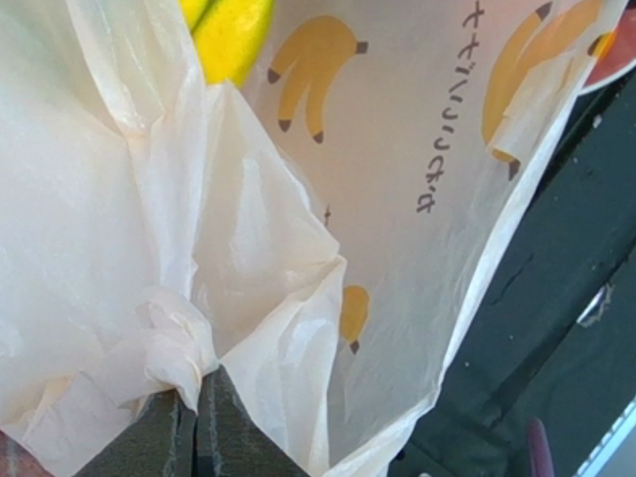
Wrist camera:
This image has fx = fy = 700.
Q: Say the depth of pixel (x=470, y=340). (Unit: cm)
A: 40.2
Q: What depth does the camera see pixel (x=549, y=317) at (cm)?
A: 41.1
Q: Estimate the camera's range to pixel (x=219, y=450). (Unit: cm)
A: 9.5
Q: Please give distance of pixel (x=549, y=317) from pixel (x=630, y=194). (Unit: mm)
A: 82
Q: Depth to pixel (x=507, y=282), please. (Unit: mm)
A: 410
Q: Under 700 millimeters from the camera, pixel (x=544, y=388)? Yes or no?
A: Yes.
